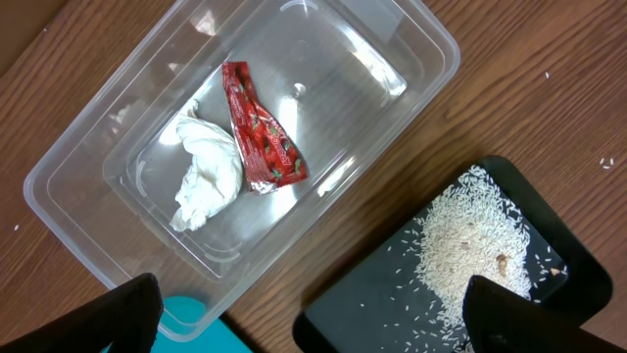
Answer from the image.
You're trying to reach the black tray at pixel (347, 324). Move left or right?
right

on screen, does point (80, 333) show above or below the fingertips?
below

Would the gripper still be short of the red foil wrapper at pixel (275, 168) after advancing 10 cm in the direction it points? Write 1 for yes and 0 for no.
1

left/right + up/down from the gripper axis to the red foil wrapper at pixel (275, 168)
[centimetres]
left by 3.6, down by 5.3

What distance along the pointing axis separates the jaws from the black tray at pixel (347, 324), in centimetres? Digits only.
18.1

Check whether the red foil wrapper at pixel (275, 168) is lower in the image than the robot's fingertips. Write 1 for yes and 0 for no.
0

